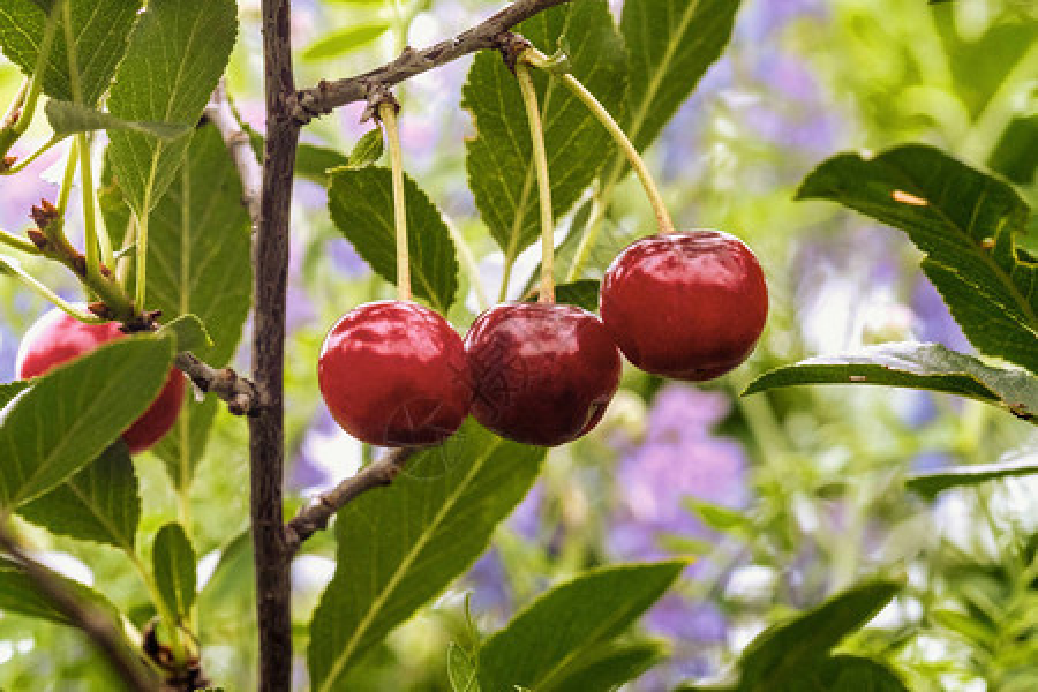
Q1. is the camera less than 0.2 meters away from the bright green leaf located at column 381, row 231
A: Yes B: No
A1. B

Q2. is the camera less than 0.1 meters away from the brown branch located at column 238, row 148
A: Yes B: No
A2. B

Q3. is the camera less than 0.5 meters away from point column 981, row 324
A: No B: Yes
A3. B

